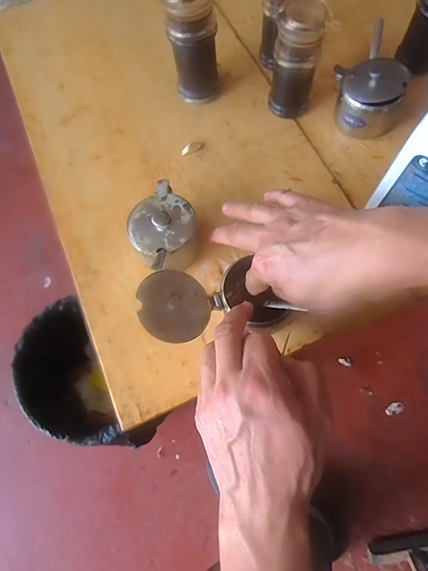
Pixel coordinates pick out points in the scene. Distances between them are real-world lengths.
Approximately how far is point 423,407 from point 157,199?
714 millimetres

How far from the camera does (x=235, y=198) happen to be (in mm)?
455

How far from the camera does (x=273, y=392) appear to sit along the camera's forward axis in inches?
9.69

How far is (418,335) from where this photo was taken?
2.627 feet

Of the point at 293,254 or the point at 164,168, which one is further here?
the point at 164,168

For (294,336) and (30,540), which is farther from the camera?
(30,540)

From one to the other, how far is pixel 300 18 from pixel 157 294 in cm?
31.9

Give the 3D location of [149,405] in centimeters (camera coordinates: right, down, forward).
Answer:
(-6.4, 12.0, 37.7)

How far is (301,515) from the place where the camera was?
24.2cm

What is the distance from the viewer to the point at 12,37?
56.9 cm

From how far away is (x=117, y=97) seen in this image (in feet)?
1.701

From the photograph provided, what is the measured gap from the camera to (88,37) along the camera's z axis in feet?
1.838

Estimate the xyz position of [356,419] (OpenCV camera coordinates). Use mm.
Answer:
(298, 279, 783)

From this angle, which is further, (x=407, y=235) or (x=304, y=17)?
(x=304, y=17)

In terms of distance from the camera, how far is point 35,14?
1.917 feet

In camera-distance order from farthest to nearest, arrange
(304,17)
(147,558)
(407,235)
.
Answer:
(147,558) > (304,17) > (407,235)

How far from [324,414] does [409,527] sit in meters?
0.650

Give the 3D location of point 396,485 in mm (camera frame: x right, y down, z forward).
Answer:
(358, 393, 736)

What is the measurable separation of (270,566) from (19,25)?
2.444ft

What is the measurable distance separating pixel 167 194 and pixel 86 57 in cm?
31.3

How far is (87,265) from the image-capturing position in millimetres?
434

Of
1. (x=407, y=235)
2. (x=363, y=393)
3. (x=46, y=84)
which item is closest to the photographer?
(x=407, y=235)

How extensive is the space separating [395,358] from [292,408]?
0.662m
